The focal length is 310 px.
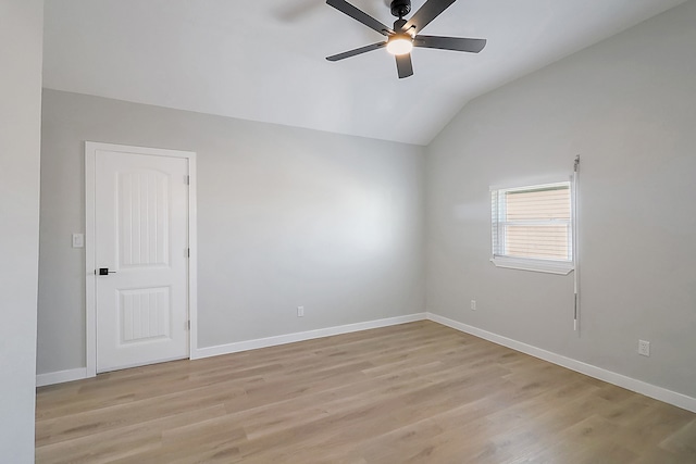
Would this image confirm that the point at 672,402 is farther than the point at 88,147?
No

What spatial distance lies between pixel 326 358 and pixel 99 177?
2.89 metres

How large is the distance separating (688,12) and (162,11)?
13.1 ft

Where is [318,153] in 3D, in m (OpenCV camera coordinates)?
(-0.39, -1.01, 3.98)

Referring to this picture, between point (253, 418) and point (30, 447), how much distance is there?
1.19m

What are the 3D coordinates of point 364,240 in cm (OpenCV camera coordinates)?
(24, 12, 434)

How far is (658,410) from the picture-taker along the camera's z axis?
7.65 feet

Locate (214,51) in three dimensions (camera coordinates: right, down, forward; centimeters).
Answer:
(-120, -163, 279)

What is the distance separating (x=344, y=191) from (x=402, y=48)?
6.98 feet

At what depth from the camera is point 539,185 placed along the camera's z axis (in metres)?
3.34

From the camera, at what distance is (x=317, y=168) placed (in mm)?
3973

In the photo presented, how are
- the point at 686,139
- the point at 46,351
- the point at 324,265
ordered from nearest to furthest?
the point at 686,139, the point at 46,351, the point at 324,265

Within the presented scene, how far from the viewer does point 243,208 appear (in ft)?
11.7

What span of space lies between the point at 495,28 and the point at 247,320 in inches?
150

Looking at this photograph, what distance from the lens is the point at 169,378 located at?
9.48ft

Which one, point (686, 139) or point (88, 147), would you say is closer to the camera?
point (686, 139)

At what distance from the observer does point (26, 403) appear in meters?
1.44

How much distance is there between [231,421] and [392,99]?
3667 millimetres

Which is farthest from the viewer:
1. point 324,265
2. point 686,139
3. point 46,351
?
point 324,265

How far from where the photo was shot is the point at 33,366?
149 cm

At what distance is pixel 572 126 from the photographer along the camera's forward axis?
3041mm

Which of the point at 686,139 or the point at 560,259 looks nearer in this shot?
the point at 686,139

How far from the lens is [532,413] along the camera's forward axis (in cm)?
230
